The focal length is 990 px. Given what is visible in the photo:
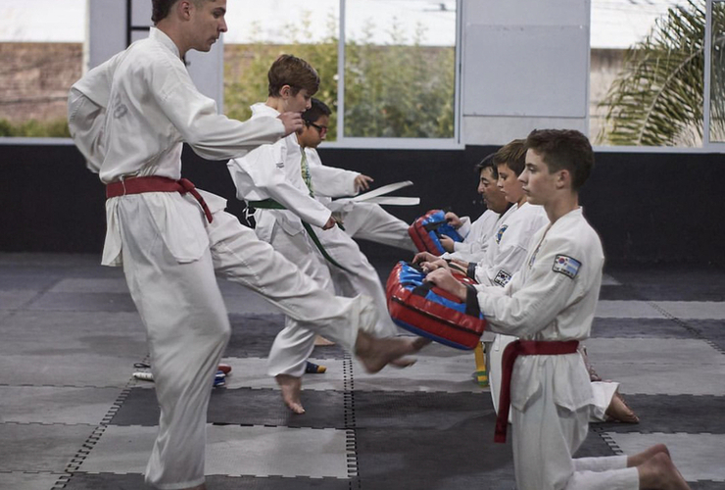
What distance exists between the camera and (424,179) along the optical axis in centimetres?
1059

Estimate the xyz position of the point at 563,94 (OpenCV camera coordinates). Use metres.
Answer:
(2.09, -1.56, 10.30)

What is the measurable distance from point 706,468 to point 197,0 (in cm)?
265

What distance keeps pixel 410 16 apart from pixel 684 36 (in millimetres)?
2990

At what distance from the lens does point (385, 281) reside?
8.91 meters

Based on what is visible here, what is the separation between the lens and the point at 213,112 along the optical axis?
3.19 m

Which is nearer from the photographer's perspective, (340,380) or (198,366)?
(198,366)

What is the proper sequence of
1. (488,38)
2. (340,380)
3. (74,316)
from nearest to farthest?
(340,380) → (74,316) → (488,38)

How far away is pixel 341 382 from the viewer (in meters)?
5.37

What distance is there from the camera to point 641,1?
10781mm

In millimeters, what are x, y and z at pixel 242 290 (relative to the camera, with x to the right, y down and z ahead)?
(-1050, 399, 8680)

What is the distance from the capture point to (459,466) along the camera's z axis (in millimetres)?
3977

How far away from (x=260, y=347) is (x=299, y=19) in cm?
529

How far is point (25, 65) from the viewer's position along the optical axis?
10898 mm

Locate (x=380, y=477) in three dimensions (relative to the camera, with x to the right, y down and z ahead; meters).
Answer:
(0.07, 0.89, 3.81)

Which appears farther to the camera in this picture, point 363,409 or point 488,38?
point 488,38

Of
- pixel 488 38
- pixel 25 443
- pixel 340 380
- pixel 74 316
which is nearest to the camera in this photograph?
pixel 25 443

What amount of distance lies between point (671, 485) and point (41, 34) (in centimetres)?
939

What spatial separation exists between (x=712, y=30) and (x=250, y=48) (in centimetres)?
496

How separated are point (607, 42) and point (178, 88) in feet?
27.7

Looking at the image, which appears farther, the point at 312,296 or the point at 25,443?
the point at 25,443

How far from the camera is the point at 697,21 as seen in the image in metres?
10.7

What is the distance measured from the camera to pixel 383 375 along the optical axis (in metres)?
5.54
